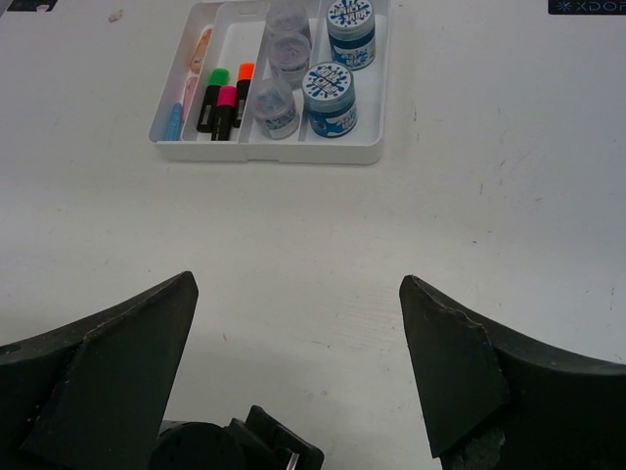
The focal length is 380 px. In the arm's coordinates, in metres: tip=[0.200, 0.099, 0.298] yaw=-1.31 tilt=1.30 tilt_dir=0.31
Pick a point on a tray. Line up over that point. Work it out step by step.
Tray: pixel (293, 155)
Going straight down, the gripper lands at: (355, 360)
Offset right in the picture ≈ -0.067 m
Offset up in the picture ≈ 0.252 m
Picture right, in the arm's axes = (cos(yaw), sin(yaw)) = (cos(-1.31), sin(-1.31)) = (0.258, -0.966)
Picture up, in the arm's axes = (-sin(yaw), cos(yaw)) = (0.966, 0.258)
Move = offset right × picture right + offset up × picture up = -0.067 × (0.258, -0.966) + 0.252 × (0.966, 0.258) = (0.226, 0.130) m
Target = tip + move = (0.200, 0.099) + (0.226, 0.130) = (0.426, 0.229) m
Length of the move = √(0.226² + 0.130²) = 0.261 m
Already lined up (within 0.02 m)? 0.261 ≥ 0.02, so no
